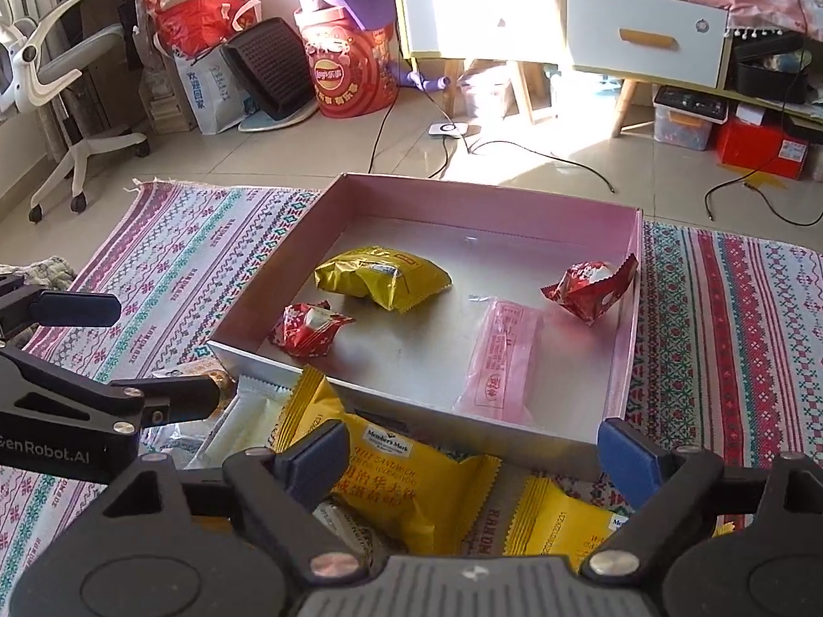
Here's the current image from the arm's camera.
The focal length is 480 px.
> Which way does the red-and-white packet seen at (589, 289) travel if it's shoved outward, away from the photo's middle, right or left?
right
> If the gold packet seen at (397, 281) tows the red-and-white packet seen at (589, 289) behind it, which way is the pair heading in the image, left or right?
left
